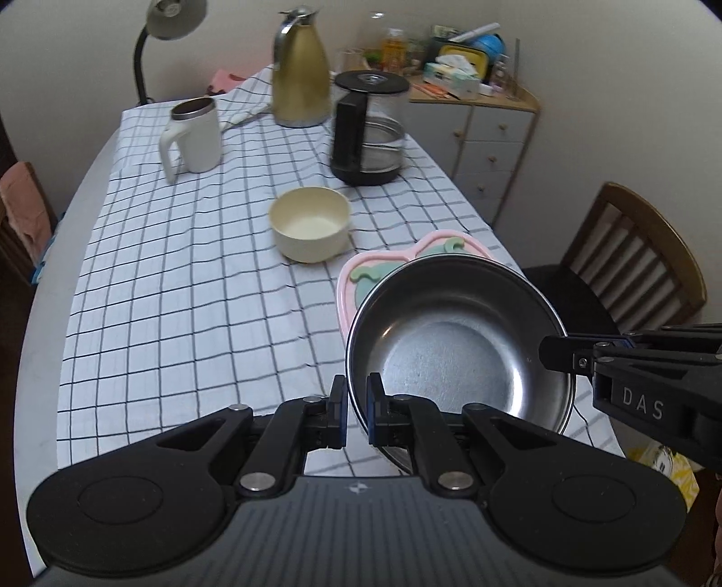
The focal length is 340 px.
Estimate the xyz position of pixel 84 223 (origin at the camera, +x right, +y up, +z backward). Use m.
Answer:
(-0.523, 0.150, -0.480)

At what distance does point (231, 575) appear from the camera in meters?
0.03

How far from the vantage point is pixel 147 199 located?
51.7 cm

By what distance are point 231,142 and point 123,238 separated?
0.32 metres

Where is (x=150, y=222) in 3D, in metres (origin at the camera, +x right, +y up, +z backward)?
(-0.345, 0.132, -0.481)

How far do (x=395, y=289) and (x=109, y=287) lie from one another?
0.44 meters

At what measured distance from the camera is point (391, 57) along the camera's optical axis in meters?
0.76

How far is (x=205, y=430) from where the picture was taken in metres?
0.08

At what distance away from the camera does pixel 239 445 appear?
0.08 metres

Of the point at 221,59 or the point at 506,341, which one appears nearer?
the point at 506,341

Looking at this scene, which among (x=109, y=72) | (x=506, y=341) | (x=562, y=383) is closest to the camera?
(x=562, y=383)

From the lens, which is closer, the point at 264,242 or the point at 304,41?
the point at 264,242

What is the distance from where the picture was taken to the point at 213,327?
1.242 ft

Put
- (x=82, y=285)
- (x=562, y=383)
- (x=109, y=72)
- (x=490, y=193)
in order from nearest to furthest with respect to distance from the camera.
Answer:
(x=562, y=383) → (x=82, y=285) → (x=109, y=72) → (x=490, y=193)

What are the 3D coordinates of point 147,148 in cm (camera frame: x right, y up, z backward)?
(-46.6, 34.0, -59.2)

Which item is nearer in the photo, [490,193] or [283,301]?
[283,301]

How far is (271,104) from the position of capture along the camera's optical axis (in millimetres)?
673

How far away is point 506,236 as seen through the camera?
1321mm

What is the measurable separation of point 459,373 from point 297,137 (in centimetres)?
64.4

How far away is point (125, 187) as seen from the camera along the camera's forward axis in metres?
0.54

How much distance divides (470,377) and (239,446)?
0.14 meters

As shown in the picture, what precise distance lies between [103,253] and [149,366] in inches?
9.78

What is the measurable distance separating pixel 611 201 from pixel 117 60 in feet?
4.94
